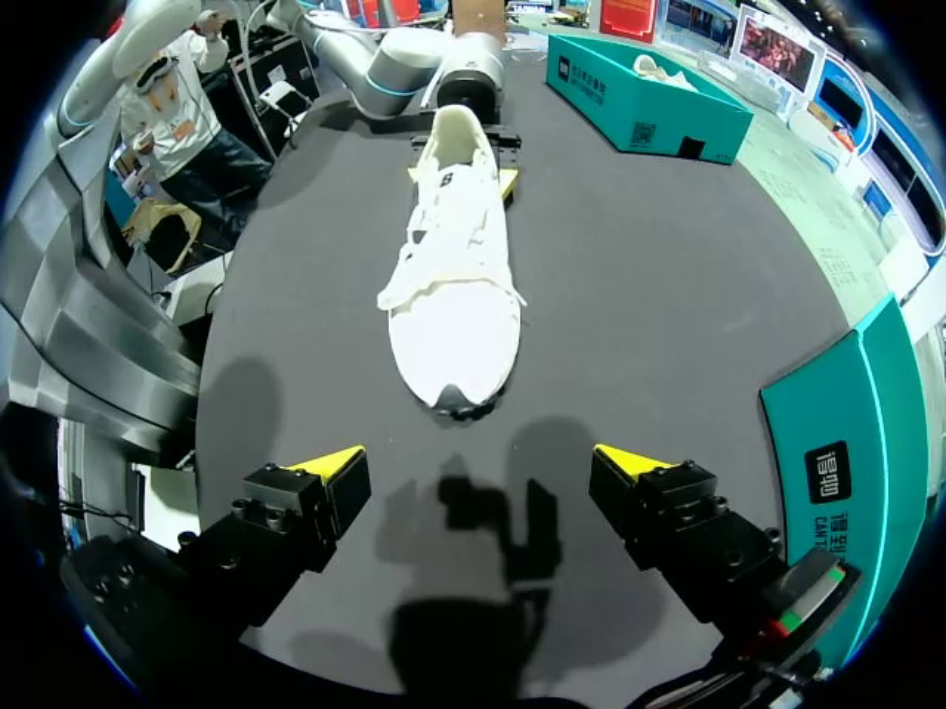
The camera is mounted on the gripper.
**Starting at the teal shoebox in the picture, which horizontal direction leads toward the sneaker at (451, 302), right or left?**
left

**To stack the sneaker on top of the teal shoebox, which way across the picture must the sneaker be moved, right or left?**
right

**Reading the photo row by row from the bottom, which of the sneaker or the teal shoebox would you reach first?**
the sneaker

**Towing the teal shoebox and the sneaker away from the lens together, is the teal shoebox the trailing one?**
no

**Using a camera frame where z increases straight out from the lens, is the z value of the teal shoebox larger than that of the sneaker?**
yes

